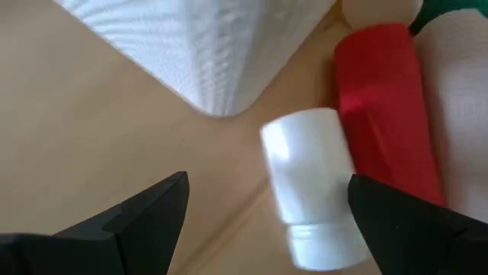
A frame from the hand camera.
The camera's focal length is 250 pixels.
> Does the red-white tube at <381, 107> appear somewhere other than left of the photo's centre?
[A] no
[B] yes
[B]
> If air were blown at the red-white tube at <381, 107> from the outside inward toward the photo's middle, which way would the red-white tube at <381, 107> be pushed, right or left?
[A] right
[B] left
[B]
